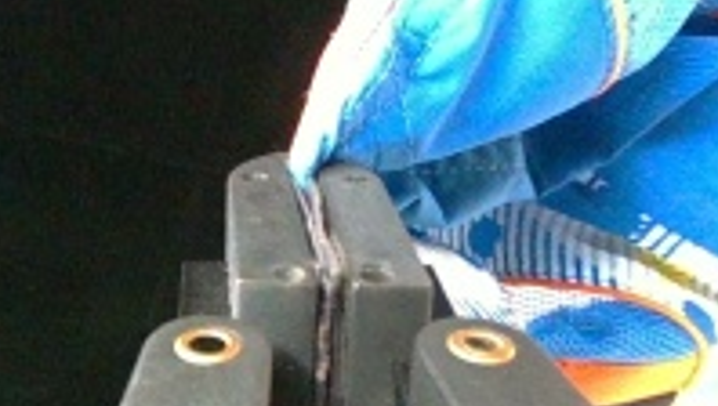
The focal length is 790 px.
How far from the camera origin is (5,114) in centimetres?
100.7

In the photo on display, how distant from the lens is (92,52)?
1.045 m

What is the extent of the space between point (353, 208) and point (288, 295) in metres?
0.020

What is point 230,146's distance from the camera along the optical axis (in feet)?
3.912

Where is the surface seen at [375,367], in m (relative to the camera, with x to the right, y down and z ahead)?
(0.001, 0.018, 0.087)

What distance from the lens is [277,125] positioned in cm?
122.3

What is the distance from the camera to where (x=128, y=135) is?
110.6 cm

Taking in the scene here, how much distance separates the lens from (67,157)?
106.8cm

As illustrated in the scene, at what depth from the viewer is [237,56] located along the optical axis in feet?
3.791

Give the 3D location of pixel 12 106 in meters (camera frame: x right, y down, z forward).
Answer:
(-0.472, -0.131, 1.011)

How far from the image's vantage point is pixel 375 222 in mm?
96

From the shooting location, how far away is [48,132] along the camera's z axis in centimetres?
104.5

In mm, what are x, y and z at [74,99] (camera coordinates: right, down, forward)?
(-398, -145, 1050)
